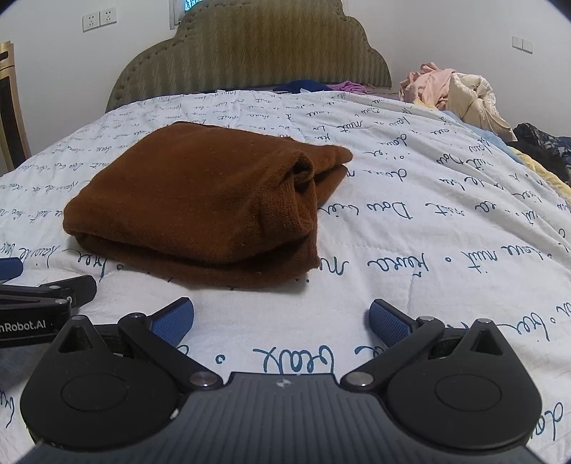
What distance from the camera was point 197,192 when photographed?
0.576ft

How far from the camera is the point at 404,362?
0.061 metres

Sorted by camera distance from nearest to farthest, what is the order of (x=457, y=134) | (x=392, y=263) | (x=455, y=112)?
(x=392, y=263)
(x=457, y=134)
(x=455, y=112)

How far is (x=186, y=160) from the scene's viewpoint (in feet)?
0.645

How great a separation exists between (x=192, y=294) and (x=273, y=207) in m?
0.069

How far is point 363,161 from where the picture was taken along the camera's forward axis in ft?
0.953

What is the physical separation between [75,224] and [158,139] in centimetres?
12.4

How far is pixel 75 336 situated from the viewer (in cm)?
6.4

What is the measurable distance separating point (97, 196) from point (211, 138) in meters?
0.108

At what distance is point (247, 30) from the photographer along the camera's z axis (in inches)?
43.26

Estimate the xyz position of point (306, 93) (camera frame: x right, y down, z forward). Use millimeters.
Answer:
(67, -406, 664)

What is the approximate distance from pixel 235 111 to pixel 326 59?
4.608ft

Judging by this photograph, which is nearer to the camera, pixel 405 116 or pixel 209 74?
pixel 405 116

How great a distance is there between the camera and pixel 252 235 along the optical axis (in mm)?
137

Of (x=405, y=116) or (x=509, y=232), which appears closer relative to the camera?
(x=509, y=232)

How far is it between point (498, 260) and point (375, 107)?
20.42 inches

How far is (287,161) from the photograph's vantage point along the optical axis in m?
0.149

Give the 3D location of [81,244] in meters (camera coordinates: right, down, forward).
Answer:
(-0.156, 0.005, 0.164)

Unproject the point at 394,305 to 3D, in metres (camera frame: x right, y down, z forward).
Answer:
(0.062, 0.037, 0.134)

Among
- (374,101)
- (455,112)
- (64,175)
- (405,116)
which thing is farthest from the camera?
(455,112)

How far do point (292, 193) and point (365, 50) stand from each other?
2.142 metres

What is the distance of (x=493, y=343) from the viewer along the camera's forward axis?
0.205ft

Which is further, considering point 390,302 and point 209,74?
point 209,74
